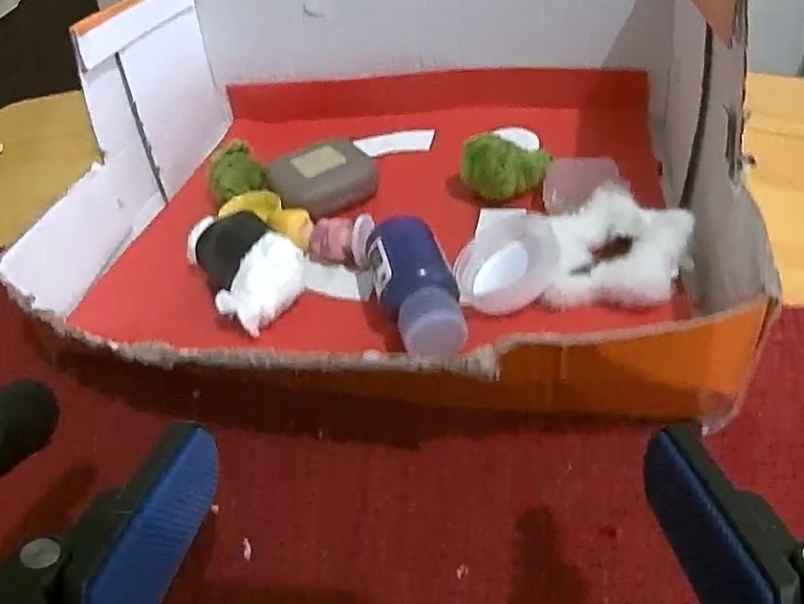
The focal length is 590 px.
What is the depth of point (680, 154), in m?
0.255
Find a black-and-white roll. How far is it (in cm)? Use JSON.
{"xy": [246, 262], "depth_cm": 20.9}
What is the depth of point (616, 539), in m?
0.144
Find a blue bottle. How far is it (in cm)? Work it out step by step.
Pixel: (418, 277)
Edge pixels: (378, 300), (449, 266)
Apparent span = √((449 − 378)² + (300 − 266)²) = 79 px
True span ≈ 2.6 cm
Distance from the camera = focal length × true span ÷ apparent span = 590 × 2.6 ÷ 79 = 19.4 cm
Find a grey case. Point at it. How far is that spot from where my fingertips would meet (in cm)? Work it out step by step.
Where the fingertips would meet: pixel (433, 432), depth ≈ 12.9 cm
Grey case: pixel (324, 181), depth ≈ 26.2 cm
Forward = object depth − fingertip depth = 26.2 − 12.9 = 13.3 cm
Right of the fingertips ≈ -4.8 cm
Down from the fingertips ≈ -7.6 cm
Total distance = √(forward² + right² + down²) = √(13.3² + (-4.8)² + (-7.6)²) = 16.1 cm
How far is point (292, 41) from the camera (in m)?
0.323
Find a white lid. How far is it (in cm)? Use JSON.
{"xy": [509, 272], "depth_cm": 20.9}
